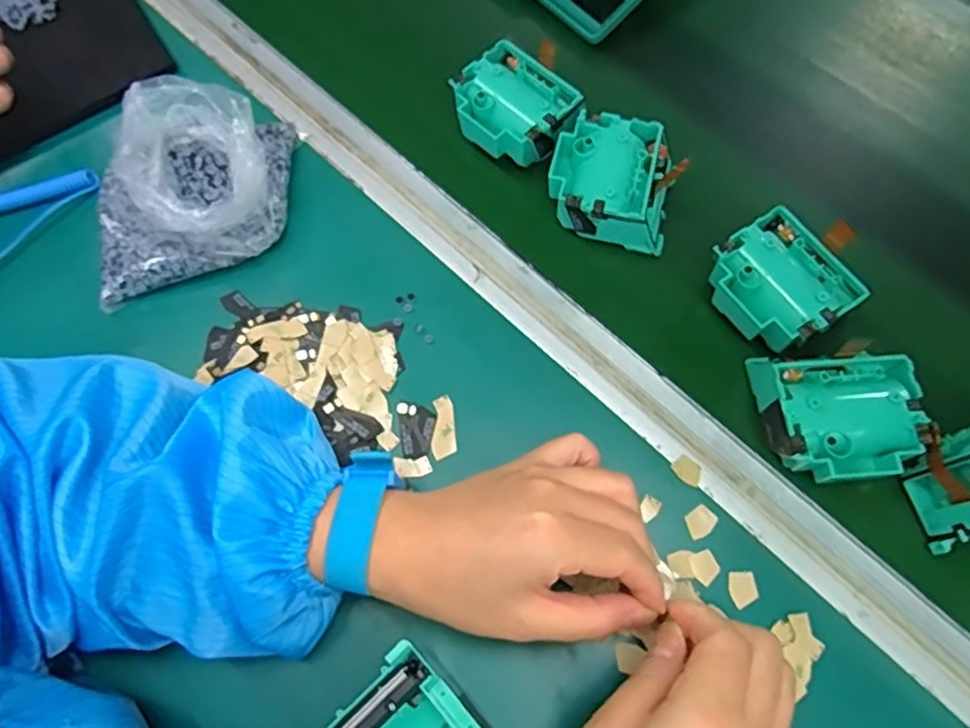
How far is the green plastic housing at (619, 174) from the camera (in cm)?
43.4
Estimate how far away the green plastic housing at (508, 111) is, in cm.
45.5
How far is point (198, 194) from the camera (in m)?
0.41
